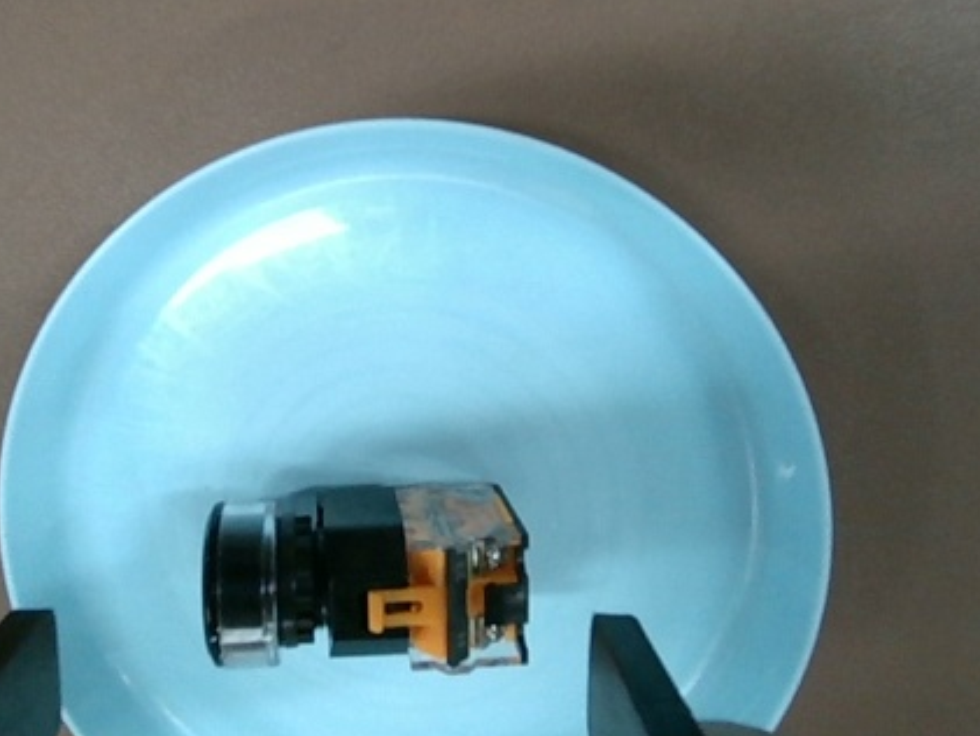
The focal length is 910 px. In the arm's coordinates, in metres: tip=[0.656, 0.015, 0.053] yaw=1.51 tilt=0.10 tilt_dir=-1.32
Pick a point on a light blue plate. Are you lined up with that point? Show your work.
Light blue plate: at (364, 301)
Where the gripper would land: (338, 615)
Offset right in the picture: about 0.003 m
Offset up in the picture: about 0.061 m
Picture right, in the arm's axes = (cos(yaw), sin(yaw)) = (cos(1.51), sin(1.51)) = (0.061, 0.998)
Picture up, in the arm's axes = (-sin(yaw), cos(yaw)) = (-0.998, 0.061)
Move = offset right * picture right + offset up * picture up = 0.003 * (0.061, 0.998) + 0.061 * (-0.998, 0.061) = (-0.061, 0.007) m
Target = tip + move = (0.656, 0.015) + (-0.061, 0.007) = (0.595, 0.022) m
Length of the move = sqrt((-0.061)^2 + 0.007^2) = 0.061 m
Lined up (within 0.02 m)? 0.061 >= 0.02, so no
